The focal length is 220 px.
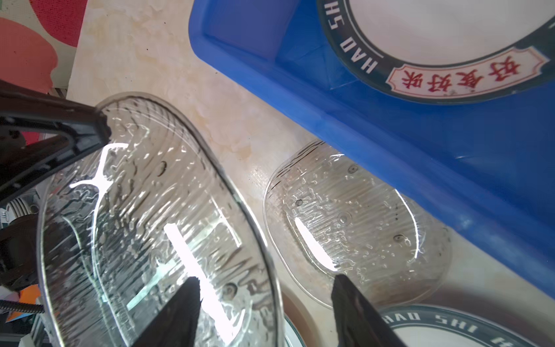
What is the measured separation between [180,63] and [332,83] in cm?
19.8

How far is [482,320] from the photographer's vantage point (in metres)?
0.17

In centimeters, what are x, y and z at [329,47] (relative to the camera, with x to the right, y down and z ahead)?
(4.5, -10.2, 18.9)

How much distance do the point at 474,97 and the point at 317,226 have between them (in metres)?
0.15

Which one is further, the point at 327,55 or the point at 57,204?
the point at 327,55

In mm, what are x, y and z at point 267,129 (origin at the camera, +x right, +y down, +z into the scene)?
(-11, -45, 236)

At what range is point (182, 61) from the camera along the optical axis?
10.61 inches

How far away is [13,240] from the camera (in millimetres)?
281

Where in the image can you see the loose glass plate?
[356, 229]

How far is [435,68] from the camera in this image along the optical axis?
152mm

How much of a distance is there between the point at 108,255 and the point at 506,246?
0.21 m

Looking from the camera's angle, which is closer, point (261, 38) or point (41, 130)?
point (41, 130)

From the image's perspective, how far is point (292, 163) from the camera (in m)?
0.23

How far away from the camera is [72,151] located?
10.6cm

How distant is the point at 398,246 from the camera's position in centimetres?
20.2

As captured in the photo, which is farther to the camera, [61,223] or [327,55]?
[327,55]

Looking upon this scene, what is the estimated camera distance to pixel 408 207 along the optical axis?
19.3 cm

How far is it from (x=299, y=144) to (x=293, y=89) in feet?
0.34
